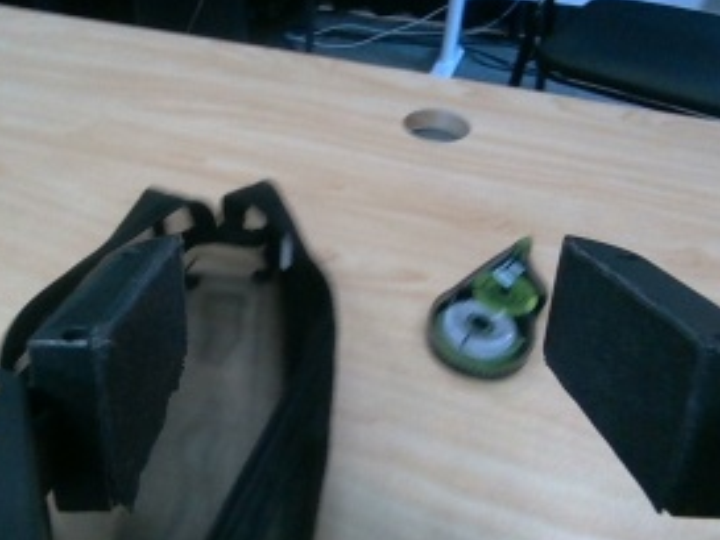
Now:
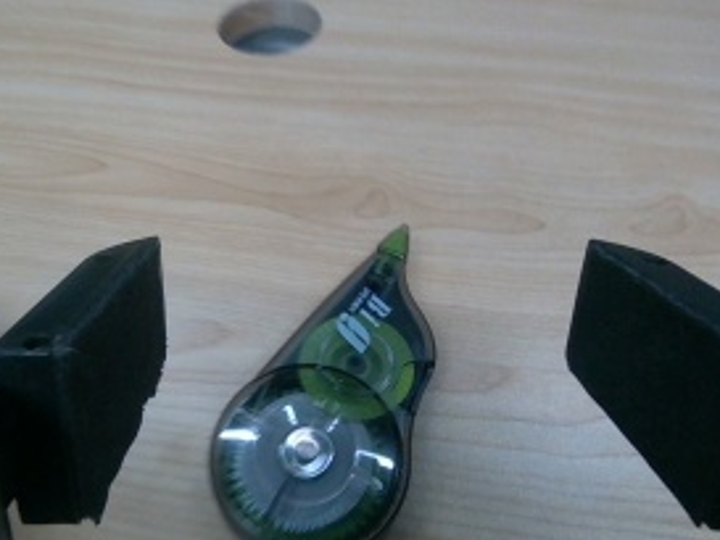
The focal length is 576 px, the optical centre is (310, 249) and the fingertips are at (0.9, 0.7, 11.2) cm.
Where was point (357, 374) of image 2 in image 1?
[504, 296]
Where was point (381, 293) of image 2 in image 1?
[518, 262]
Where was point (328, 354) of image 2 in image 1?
[488, 286]
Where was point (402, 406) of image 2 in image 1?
[531, 313]
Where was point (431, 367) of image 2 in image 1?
[545, 300]
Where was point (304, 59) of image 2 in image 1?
[460, 147]
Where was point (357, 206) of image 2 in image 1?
[497, 228]
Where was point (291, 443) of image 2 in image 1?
[474, 317]
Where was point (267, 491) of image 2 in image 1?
[460, 335]
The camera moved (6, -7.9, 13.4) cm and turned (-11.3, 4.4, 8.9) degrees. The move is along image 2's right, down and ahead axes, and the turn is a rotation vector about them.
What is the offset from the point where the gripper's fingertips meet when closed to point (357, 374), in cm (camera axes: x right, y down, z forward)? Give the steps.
In image 1: (504, 296)
Lens distortion: small
Without the rotation = (504, 296) rotated by (11.3, -4.4, -8.9) degrees = (453, 156)
Disparity in y = 156 - 374 = -218 px
Pixels from centre = 156 - 249 = -93 px
Depth = (focal length · move down - pixels from centre · move ahead) / disparity = (576 · (-7.9) - (-93) · 13.4) / (-218) = (-4550.4 - (-1246.2)) / (-218) = -3304.2 / (-218) = 15.2 cm
Right of the camera = (x - centre x) · depth / focal length = (357 - 310) · 15.2 / 576 = 1.2 cm
Down from the camera = (y - centre y) · depth / focal length = (374 - 249) · 15.2 / 576 = 3.3 cm
From the fingertips = (right, down, depth) - fingertips = (1.2, 3.3, 15.2) - (0.9, 0.7, 11.2) = (0.3, 2.6, 4.0) cm
Between the fingers? no
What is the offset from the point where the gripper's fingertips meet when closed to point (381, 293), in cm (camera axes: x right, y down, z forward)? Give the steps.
In image 1: (518, 262)
Lens distortion: small
Without the rotation = (518, 262) rotated by (11.3, -4.4, -8.9) degrees = (464, 120)
Disparity in y = 120 - 293 = -173 px
Pixels from centre = 120 - 249 = -129 px
Depth = (focal length · move down - pixels from centre · move ahead) / disparity = (576 · (-7.9) - (-129) · 13.4) / (-173) = (-4550.4 - (-1728.6)) / (-173) = -2821.8 / (-173) = 16.3 cm
Right of the camera = (x - centre x) · depth / focal length = (381 - 310) · 16.3 / 576 = 2.0 cm
Down from the camera = (y - centre y) · depth / focal length = (293 - 249) · 16.3 / 576 = 1.2 cm
From the fingertips = (right, down, depth) - fingertips = (2.0, 1.2, 16.3) - (0.9, 0.7, 11.2) = (1.1, 0.5, 5.1) cm
Between the fingers? no
